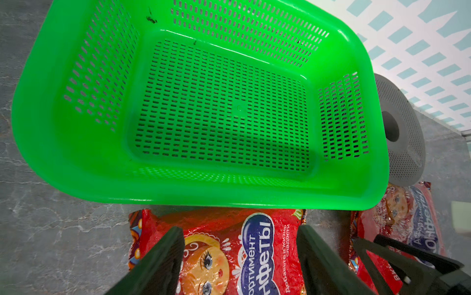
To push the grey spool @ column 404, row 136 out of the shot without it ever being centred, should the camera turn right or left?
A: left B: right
A
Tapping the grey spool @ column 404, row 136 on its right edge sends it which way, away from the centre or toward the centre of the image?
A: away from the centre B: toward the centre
B
